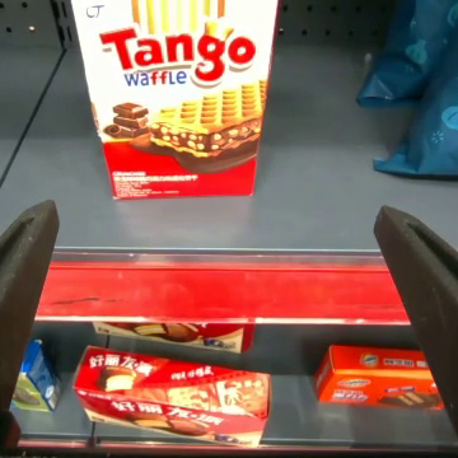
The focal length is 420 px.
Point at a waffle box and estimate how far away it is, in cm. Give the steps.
Position in the image: (176, 52)
Endpoints: (90, 99), (265, 99)
Apparent span = 265 - 90 = 175 px
Real span: about 9.3 cm
Depth = focal length * real span / apparent span = 420 * 9.3 / 175 = 22.3 cm
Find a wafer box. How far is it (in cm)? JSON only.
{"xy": [365, 375], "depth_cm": 50.8}
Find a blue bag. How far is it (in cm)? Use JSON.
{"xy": [430, 31], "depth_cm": 30.6}
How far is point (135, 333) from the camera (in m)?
0.627
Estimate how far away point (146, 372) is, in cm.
49.9
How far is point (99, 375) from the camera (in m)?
0.502
